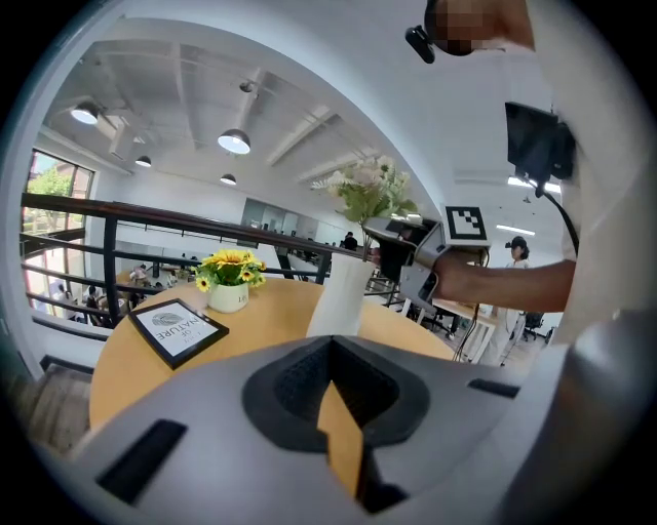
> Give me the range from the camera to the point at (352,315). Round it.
0.2 m.
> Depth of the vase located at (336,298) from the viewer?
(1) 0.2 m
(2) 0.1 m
1
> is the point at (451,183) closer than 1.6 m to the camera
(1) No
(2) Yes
1
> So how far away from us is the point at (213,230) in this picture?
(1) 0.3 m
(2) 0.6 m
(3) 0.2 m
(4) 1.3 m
2
